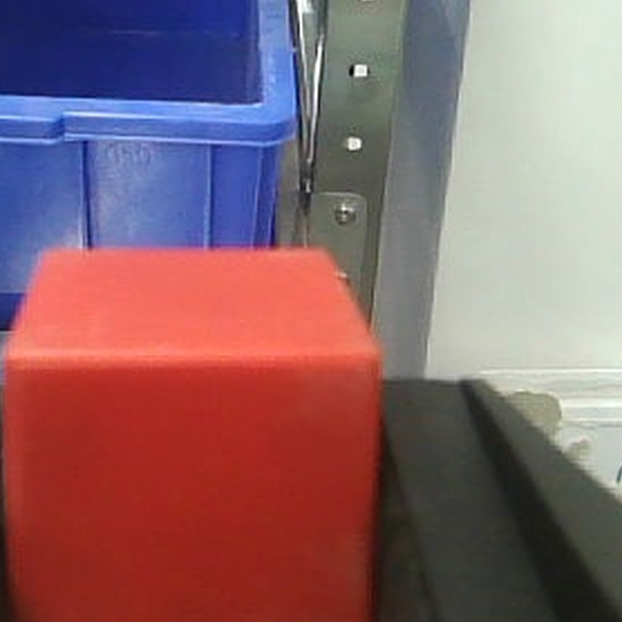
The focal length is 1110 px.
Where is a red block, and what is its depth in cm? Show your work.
Pixel: (193, 397)
Edge pixels: (5, 470), (377, 470)
Apparent span = 377 − 5 = 372 px
Real span ≈ 3.3 cm
Depth = focal length × real span ÷ apparent span = 1110 × 3.3 ÷ 372 = 9.8 cm
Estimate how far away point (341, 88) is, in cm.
66.7
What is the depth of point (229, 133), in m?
0.526
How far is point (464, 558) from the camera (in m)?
0.090
